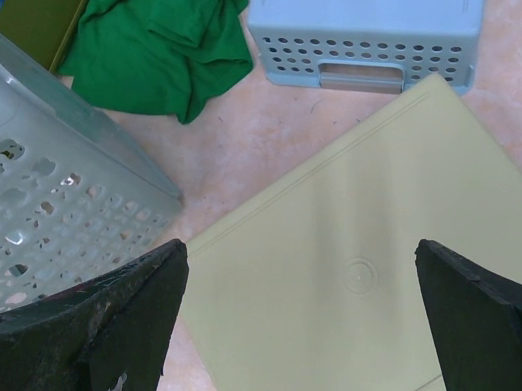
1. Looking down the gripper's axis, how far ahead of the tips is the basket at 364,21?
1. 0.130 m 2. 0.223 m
2
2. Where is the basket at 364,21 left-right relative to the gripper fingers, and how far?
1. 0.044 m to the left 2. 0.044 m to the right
2
